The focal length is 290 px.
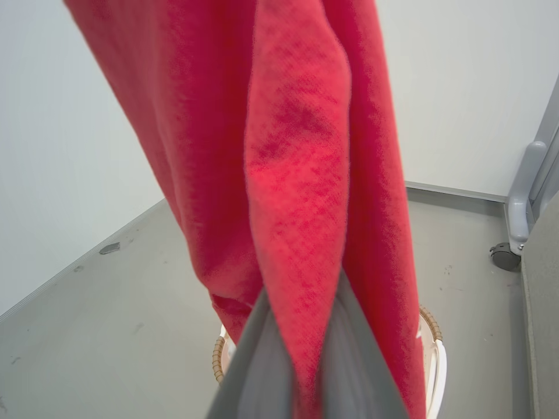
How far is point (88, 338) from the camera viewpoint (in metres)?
0.65

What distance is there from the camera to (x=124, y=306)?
2.321 feet

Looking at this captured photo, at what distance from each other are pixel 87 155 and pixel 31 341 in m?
0.45

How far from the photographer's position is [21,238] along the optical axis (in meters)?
0.64

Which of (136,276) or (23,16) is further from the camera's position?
(136,276)

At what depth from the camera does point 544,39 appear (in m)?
0.52

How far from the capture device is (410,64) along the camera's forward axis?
0.66m

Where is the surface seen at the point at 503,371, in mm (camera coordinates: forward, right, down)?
(462, 389, 282)

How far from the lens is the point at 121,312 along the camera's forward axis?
27.22 inches

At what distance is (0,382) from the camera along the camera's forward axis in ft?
1.92

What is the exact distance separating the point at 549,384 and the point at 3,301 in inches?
38.93

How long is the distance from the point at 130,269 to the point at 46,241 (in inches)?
8.11

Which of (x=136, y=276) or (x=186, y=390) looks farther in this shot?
(x=136, y=276)

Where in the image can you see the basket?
(432,326)

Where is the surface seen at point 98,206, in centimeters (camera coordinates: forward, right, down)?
(74.9, -46.2, -0.6)

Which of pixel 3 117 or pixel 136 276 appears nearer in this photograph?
pixel 3 117

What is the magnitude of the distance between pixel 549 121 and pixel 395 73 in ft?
1.18

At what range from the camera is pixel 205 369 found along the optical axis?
1.811 ft
